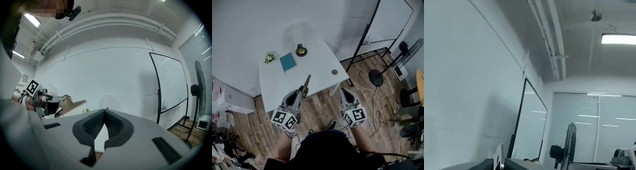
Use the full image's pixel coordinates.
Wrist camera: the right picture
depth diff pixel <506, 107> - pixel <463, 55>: 0.6 meters
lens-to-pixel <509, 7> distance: 1.6 meters
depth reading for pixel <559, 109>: 2.9 meters
